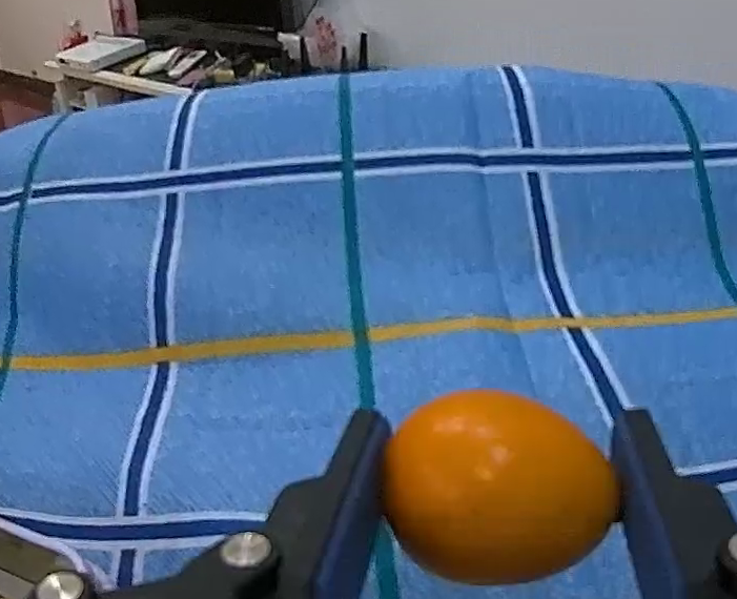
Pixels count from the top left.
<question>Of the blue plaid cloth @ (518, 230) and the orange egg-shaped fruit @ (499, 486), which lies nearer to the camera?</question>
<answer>orange egg-shaped fruit</answer>
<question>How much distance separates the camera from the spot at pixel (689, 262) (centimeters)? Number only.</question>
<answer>24.7</answer>
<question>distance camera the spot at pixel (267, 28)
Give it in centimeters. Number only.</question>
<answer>160.2</answer>
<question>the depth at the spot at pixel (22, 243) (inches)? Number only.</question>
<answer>10.3</answer>
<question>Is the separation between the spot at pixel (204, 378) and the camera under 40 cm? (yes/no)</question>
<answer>yes</answer>
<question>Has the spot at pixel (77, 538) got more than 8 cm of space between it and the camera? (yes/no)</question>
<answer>yes</answer>
